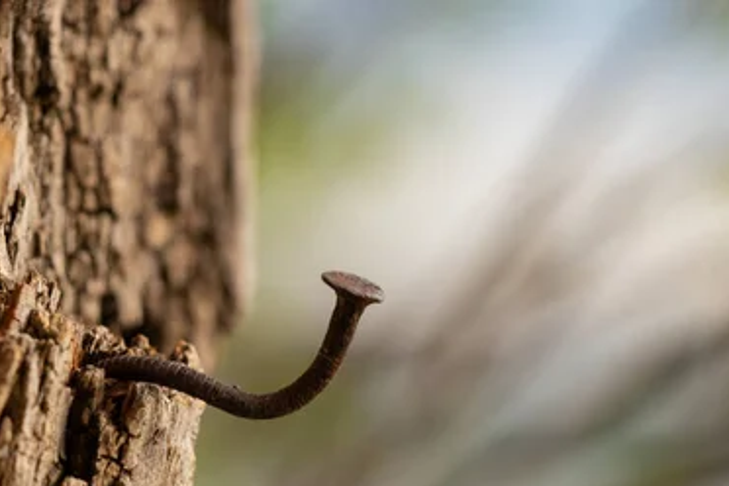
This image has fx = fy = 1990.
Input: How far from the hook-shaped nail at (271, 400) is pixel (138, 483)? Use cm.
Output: 2.5
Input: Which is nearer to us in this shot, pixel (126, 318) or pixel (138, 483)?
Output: pixel (138, 483)
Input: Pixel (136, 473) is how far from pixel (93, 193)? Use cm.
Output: 9.6
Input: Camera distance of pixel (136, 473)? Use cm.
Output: 29.0
